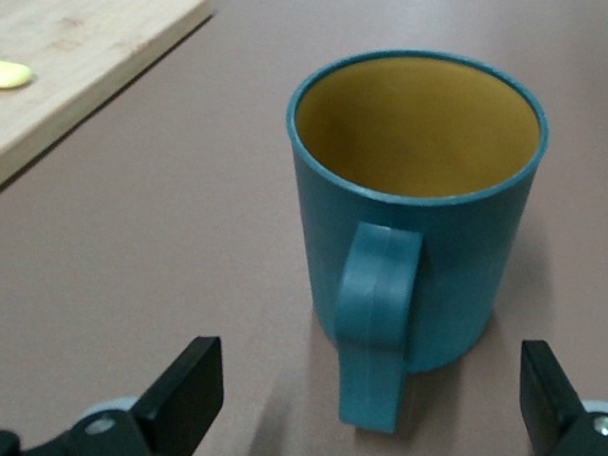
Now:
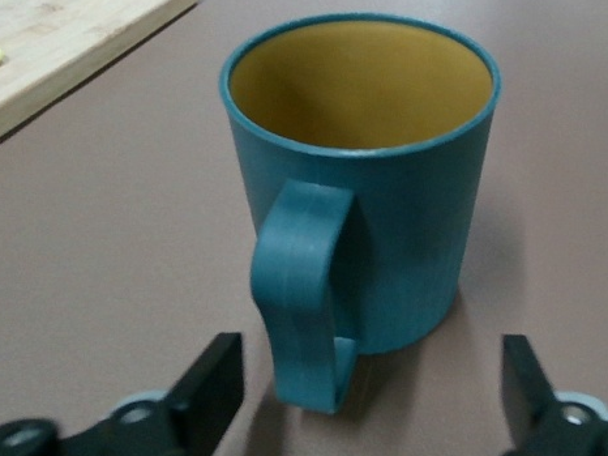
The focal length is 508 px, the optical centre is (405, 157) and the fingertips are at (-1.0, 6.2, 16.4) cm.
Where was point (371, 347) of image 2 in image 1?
[417, 366]
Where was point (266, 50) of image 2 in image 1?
[323, 88]
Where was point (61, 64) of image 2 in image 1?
[90, 82]
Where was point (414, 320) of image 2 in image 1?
[456, 340]
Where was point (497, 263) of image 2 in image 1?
[526, 281]
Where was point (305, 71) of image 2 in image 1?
[354, 105]
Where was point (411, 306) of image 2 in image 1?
[456, 328]
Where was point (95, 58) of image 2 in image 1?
[121, 74]
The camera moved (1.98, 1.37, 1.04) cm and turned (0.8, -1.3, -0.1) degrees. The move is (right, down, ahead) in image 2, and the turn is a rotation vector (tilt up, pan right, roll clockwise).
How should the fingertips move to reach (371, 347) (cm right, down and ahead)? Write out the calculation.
In image 1: (417, 366)
Lens distortion: small
With the camera's turn undone = (417, 366) rotated by (-0.8, 1.3, 0.1) degrees = (428, 375)
Disparity in x = 428 - 371 = 57 px
Pixels from centre = 428 - 405 = 23 px
Depth = (focal length * move right - pixels from centre * move ahead) / disparity = (508 * 1.98 - 23 * 1.04) / 57 = (1005.84 - 23.92) / 57 = 981.92 / 57 = 17.2 cm
Right of the camera = (x - centre x) * depth / focal length = (371 - 405) * 17.2 / 508 = -1.2 cm
Down from the camera = (y - centre y) * depth / focal length = (347 - 157) * 17.2 / 508 = 6.4 cm
Offset = (right, down, depth) - fingertips = (-1.2, 6.4, 17.2) - (-1.0, 6.2, 16.4) = (-0.2, 0.2, 0.8) cm
If I closed now, would that point be between the fingertips? maybe
